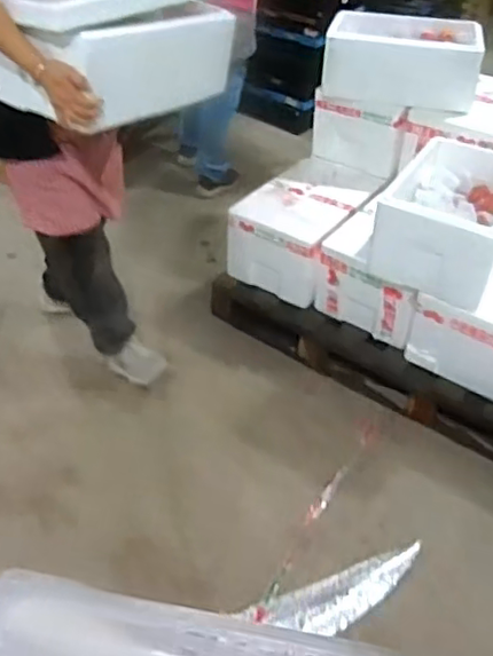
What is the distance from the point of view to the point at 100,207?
179.3 cm

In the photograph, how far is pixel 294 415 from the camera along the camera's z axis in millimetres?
1828

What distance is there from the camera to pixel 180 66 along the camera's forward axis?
142.9 cm

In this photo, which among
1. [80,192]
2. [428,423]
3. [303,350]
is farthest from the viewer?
[303,350]

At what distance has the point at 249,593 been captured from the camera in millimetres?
1537

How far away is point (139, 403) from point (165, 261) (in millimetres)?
612

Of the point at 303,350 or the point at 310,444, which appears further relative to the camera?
the point at 303,350

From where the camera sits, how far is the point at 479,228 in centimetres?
156.7

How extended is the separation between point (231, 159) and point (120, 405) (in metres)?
1.121

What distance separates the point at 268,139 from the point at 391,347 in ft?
3.469

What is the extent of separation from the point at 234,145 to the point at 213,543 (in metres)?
1.486

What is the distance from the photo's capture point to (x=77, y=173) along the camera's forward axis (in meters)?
1.637

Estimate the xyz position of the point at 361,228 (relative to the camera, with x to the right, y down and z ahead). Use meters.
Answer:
(0.337, -0.293, 1.967)

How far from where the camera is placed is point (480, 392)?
1.758 metres

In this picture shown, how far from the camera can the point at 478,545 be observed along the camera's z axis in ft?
5.645

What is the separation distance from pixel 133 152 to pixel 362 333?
4.507 feet

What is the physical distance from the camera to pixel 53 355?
2.059 metres

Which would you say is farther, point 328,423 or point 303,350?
point 303,350

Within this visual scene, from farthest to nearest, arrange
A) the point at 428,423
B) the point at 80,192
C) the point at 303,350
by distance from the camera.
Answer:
the point at 303,350
the point at 428,423
the point at 80,192

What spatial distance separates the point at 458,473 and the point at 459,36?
125.2 cm

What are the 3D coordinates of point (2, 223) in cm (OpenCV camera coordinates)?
(-90.5, -38.9, 249.2)

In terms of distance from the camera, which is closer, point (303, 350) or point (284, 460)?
point (284, 460)

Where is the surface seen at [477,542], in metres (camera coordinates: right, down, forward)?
(0.564, 0.518, 1.727)
